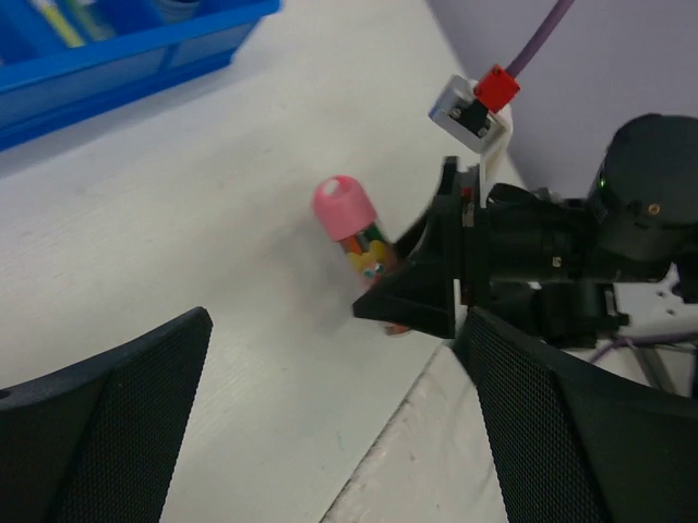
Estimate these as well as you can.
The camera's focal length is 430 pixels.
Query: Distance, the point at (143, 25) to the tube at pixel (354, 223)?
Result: approximately 8.1 in
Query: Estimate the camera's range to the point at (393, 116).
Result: approximately 20.5 in
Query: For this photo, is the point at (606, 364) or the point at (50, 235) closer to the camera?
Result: the point at (50, 235)
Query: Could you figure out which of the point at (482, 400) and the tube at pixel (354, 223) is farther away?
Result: the tube at pixel (354, 223)
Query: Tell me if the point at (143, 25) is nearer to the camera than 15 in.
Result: yes
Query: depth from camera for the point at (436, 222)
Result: approximately 10.3 in
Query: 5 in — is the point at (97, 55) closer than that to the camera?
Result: no
